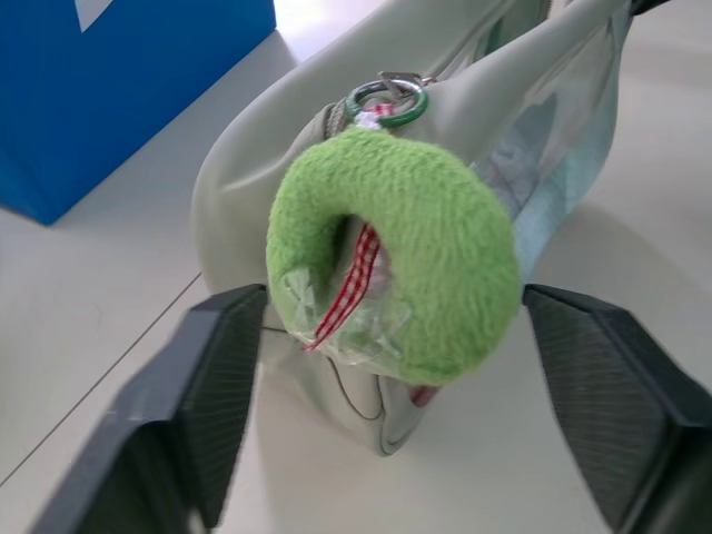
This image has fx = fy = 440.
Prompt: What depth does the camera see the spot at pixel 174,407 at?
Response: It's 0.060 metres away.

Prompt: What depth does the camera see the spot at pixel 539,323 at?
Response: It's 0.095 metres away.

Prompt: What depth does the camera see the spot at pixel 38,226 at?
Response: It's 0.311 metres away.

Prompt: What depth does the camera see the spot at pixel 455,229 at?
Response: It's 0.082 metres away.

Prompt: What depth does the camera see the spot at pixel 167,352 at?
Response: It's 0.069 metres away.

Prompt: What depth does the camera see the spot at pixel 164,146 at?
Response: It's 0.360 metres away.

